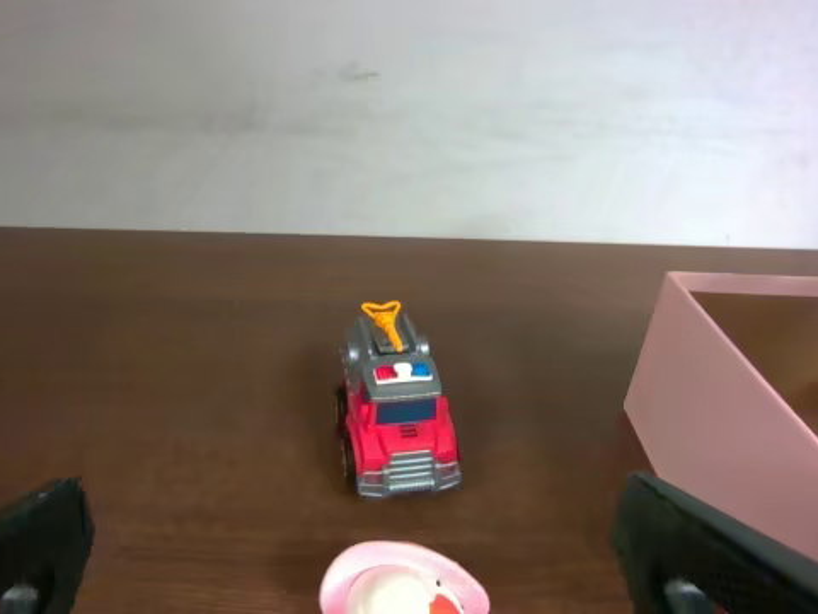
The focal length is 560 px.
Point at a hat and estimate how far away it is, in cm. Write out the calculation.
Position in the image: (394, 572)
Opposite edges: (324, 577), (472, 577)
Size in pixels = 472 - 324 = 148 px
True size ≈ 6.2 cm
Depth = focal length · true size / size in pixels = 560 · 6.2 / 148 = 23.5 cm
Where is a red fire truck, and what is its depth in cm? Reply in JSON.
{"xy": [394, 420], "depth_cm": 29.7}
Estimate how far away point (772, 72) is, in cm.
51.7
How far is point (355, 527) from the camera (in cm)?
28.7
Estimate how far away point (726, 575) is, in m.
0.068
